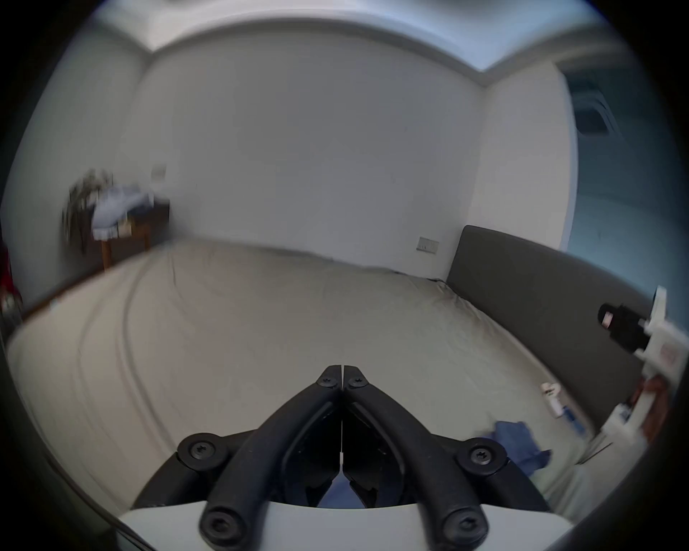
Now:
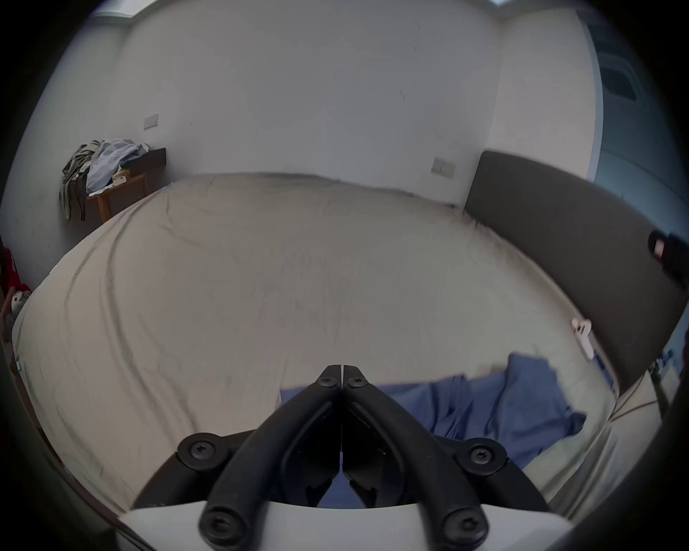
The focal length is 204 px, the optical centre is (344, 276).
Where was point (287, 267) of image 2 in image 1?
[298, 366]
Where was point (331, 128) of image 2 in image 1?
[327, 208]
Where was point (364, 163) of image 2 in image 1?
[355, 242]
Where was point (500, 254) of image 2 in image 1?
[477, 330]
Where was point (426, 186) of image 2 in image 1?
[411, 263]
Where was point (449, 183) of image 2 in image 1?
[433, 259]
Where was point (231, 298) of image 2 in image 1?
[257, 395]
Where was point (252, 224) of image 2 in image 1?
[260, 314]
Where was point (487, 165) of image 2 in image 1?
[467, 240]
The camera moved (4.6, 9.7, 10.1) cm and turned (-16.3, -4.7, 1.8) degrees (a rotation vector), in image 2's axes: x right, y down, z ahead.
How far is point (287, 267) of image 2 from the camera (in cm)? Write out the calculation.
Match in image 1: (298, 366)
Lens distortion: too large to triangulate
Depth ≈ 38.6 cm
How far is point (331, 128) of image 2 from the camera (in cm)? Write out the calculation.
Match in image 1: (327, 208)
Lens distortion: too large to triangulate
Depth ≈ 100.2 cm
